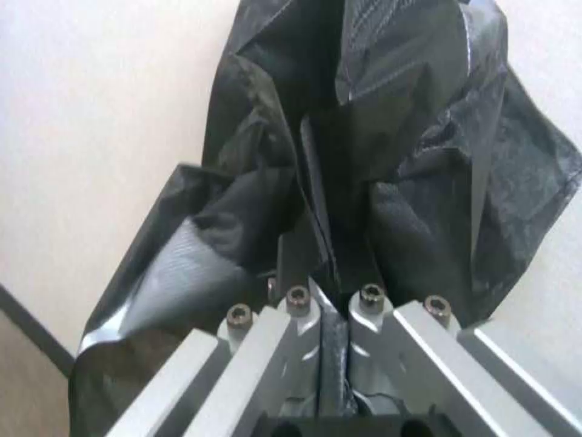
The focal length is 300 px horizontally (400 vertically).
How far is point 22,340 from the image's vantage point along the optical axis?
26.43 inches

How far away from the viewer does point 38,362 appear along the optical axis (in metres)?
0.65

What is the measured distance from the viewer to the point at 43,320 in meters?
0.65

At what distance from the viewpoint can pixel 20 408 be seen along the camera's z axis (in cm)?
59.0

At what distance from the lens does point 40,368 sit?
25.55 inches

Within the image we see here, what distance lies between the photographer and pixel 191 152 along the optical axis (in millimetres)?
332

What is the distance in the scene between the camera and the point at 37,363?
2.144 ft

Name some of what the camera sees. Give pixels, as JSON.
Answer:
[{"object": "trash bag", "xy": [255, 200]}]
